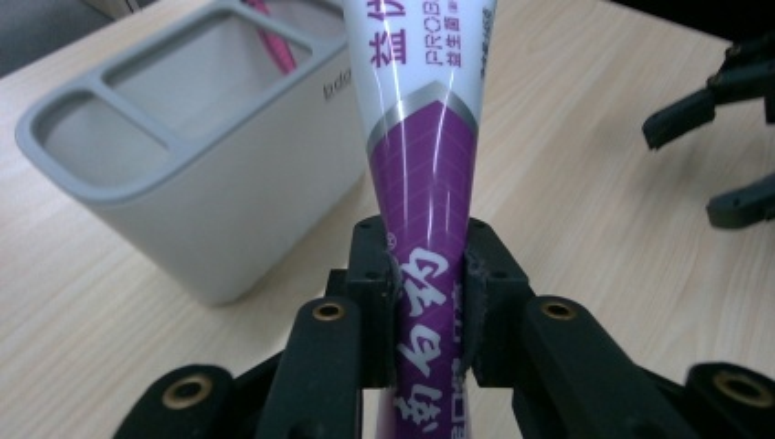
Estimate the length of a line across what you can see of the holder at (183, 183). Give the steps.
Physical size ≈ 13.1 cm
Opposite edges: (143, 40), (322, 215)
Size in pixels = √((322 − 143)² + (215 − 40)²) = 250 px
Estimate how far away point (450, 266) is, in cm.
8.2
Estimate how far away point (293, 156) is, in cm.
19.9
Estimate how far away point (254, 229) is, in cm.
20.3
